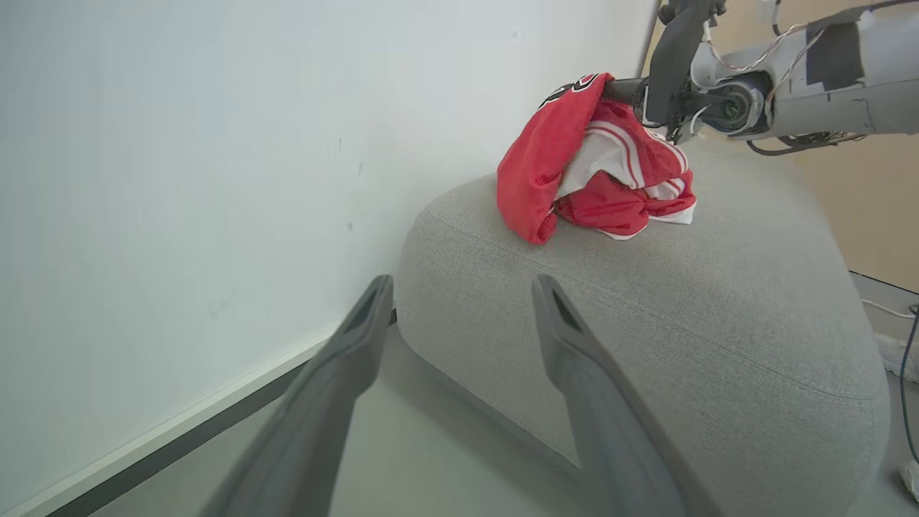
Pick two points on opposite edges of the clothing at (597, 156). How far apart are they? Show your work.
Real size ≈ 19.2 cm
Edges: (501, 162), (682, 152)
Size in the image = sqrt((682 - 501)^2 + (162 - 152)^2) = 181 px
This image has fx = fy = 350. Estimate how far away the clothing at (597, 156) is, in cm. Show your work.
Distance = focal length * real size / size in the image = 350 * 19.2 / 181 = 37.1 cm
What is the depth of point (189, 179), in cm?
34.3
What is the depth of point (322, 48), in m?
0.400
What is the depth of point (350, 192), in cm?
50.8
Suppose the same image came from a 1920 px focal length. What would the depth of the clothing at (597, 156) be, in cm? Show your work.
Distance = focal length * real size / size in the image = 1920 * 19.2 / 181 = 203.7 cm
